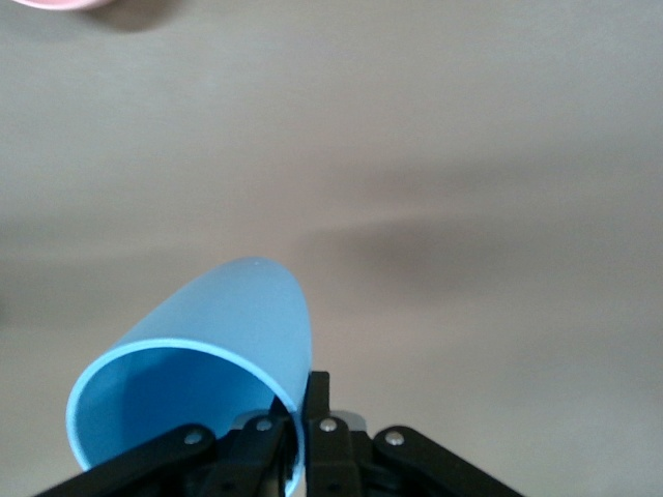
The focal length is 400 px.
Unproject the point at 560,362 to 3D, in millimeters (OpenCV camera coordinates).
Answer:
(260, 129, 456)

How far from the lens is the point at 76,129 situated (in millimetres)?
357

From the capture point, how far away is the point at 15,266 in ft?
1.310

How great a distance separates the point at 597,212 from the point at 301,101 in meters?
0.308

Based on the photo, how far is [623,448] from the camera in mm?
503

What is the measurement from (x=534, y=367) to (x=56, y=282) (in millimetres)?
525

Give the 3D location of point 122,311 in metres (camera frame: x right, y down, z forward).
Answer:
(-0.222, 0.064, 0.419)

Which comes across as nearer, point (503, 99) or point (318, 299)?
point (503, 99)

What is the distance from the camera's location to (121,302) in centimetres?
41.6

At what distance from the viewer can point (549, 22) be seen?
1.107 ft

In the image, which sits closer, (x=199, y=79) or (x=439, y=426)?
(x=199, y=79)

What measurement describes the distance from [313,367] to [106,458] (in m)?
0.326

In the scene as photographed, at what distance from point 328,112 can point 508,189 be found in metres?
0.186

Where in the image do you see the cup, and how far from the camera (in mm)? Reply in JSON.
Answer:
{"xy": [218, 331], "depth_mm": 118}

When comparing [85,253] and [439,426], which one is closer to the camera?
[85,253]

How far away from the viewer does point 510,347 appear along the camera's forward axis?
44.7 centimetres

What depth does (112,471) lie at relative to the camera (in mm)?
96

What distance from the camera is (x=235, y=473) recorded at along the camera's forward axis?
0.295ft
